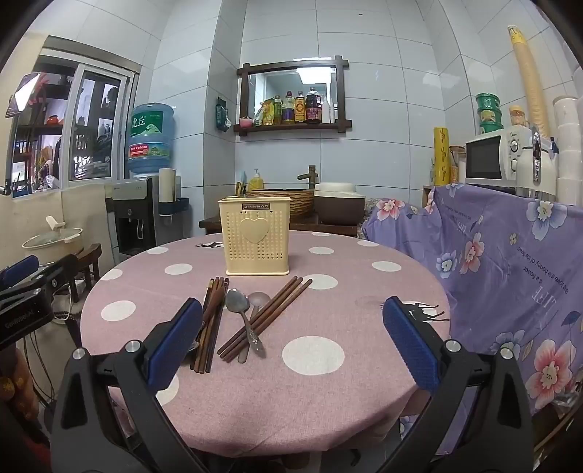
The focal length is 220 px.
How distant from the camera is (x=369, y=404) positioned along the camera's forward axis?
152 mm

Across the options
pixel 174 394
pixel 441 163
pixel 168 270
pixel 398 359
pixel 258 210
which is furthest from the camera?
pixel 441 163

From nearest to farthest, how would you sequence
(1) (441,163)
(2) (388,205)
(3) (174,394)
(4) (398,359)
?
(3) (174,394), (4) (398,359), (2) (388,205), (1) (441,163)

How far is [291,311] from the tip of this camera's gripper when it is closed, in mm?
208

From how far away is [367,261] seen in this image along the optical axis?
53.4 centimetres

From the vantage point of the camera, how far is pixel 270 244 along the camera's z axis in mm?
442

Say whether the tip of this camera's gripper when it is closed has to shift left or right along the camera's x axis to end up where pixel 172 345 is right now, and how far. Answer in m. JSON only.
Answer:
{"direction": "left", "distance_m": 0.048}

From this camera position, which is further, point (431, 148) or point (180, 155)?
point (431, 148)

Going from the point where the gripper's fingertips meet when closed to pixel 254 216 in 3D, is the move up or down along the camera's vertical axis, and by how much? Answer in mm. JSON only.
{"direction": "up", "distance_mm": 71}

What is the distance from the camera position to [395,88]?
1149 mm

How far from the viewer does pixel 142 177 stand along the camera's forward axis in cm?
93.2

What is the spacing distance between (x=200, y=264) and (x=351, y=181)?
3.691 ft

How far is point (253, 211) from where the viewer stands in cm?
42.1

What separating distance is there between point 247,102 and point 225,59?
364 millimetres

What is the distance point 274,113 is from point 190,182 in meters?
0.669

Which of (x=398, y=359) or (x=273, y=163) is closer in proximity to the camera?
(x=398, y=359)

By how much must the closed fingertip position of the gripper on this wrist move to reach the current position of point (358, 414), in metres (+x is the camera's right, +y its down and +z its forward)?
(0.057, 0.121, 0.012)

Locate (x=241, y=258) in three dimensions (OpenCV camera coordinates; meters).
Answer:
(-0.102, 0.047, 0.446)

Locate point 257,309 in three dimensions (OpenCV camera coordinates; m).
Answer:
(-0.051, 0.112, 0.322)

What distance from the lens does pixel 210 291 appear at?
0.373 m

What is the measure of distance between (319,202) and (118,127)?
4.144ft

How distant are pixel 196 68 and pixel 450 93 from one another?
5.268ft

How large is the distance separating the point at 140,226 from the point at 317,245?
905mm

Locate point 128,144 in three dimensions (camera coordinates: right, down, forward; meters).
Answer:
(-0.893, -0.496, 0.908)

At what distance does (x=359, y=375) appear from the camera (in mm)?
192

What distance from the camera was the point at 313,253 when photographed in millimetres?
598

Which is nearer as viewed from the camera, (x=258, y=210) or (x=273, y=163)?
(x=258, y=210)
